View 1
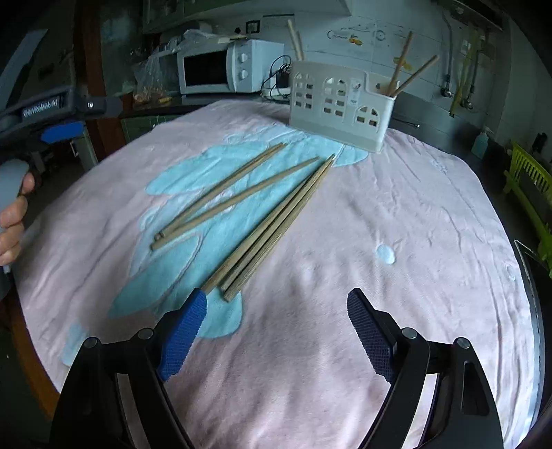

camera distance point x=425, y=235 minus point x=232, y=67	-0.446 m.
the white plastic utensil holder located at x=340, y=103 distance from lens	0.300 m.
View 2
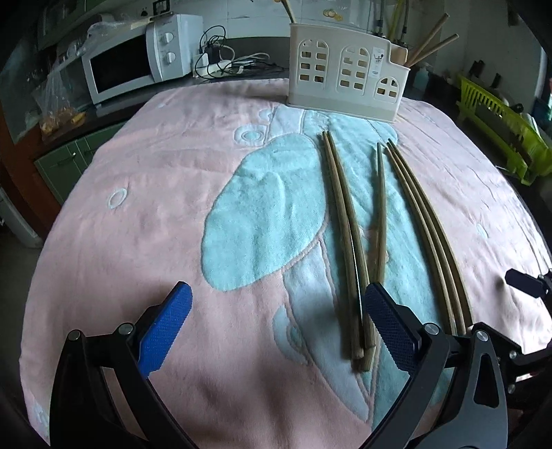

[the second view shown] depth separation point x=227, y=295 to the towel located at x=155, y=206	0.042 m.
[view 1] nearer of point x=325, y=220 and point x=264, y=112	Point x=325, y=220.
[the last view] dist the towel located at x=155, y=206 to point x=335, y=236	0.153 m.
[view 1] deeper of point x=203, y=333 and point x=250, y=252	Point x=250, y=252.
